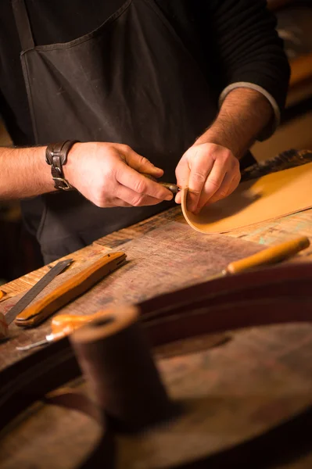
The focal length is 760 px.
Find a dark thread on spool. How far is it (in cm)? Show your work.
Position in the image: (123, 376)
Endpoints: (91, 324), (153, 424)
Size in the image = sqrt((153 - 91)^2 + (424 - 324)^2) = 118 px
Real size ≈ 10.4 cm
Depth = focal length * real size / size in the image = 760 * 10.4 / 118 = 67.0 cm
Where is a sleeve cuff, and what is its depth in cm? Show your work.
Position in the image: (269, 98)
Endpoints: (231, 83), (277, 126)
Size in the image = sqrt((277 - 231)^2 + (126 - 83)^2) = 63 px
Real size ≈ 10.3 cm
Depth = focal length * real size / size in the image = 760 * 10.3 / 63 = 124.3 cm
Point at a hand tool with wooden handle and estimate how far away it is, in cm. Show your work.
Position in the image: (69, 290)
Endpoints: (17, 325), (123, 252)
Size in the image = sqrt((123 - 17)^2 + (325 - 252)^2) = 129 px
Real size ≈ 15.6 cm
Depth = focal length * real size / size in the image = 760 * 15.6 / 129 = 91.9 cm
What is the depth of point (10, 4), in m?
1.137
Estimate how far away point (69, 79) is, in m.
1.138
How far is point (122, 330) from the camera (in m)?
0.659
